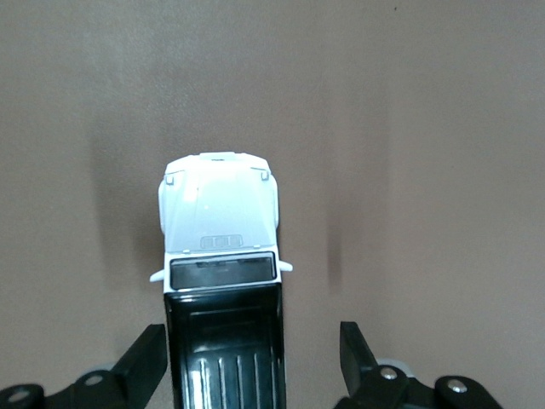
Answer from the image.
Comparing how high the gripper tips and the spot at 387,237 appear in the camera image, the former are lower.
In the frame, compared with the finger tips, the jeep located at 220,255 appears higher.
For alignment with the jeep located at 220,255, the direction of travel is left.
